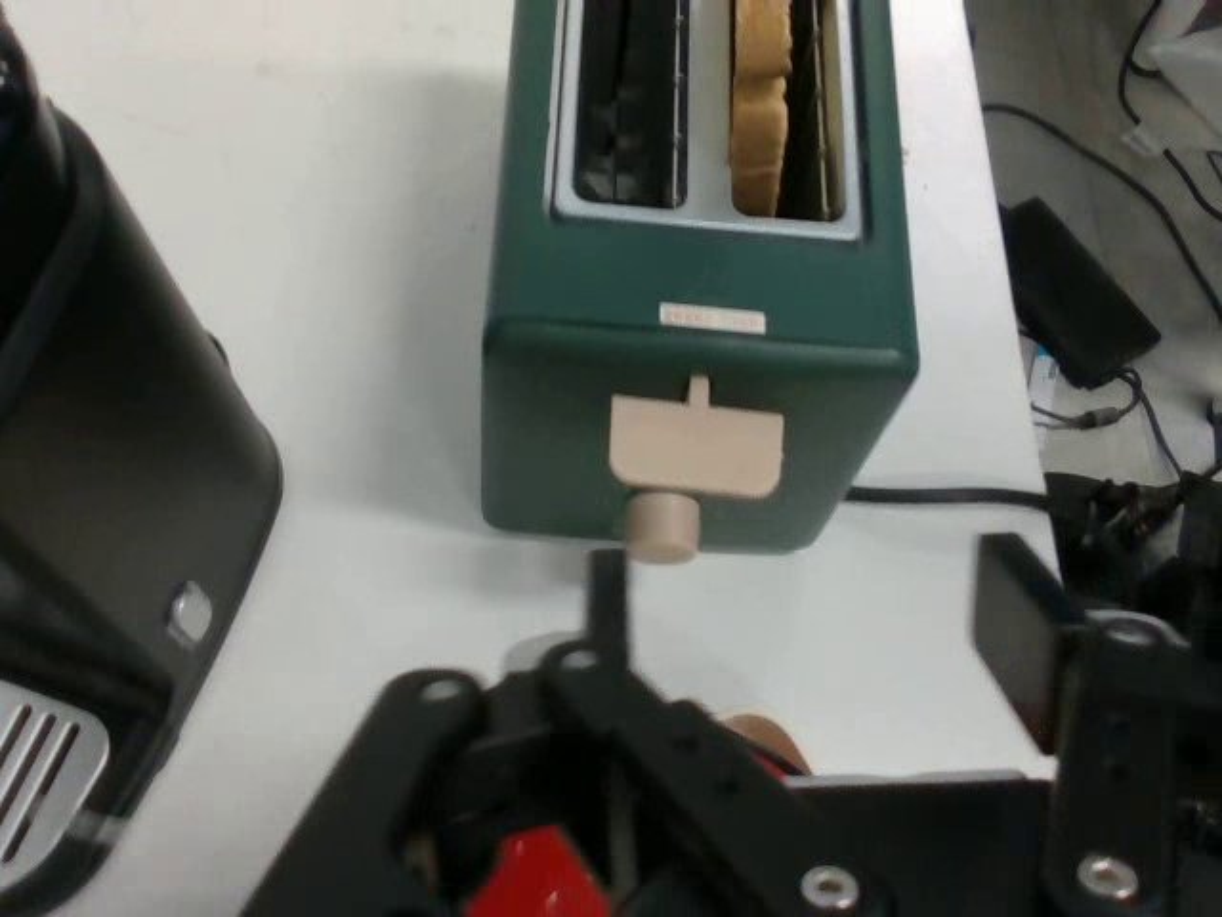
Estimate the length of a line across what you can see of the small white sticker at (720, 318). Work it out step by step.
Real span ≈ 3.0 cm
Endpoints: (659, 313), (763, 323)
Apparent span = √((763 − 659)² + (323 − 313)²) = 104 px
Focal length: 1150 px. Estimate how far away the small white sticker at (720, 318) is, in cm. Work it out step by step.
Depth = focal length × real span ÷ apparent span = 1150 × 3.0 ÷ 104 = 33.2 cm
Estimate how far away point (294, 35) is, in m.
0.57
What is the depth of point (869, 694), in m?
0.45
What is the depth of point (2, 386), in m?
0.26
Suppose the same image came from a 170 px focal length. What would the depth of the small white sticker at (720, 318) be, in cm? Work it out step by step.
Depth = focal length × real span ÷ apparent span = 170 × 3.0 ÷ 104 = 4.9 cm
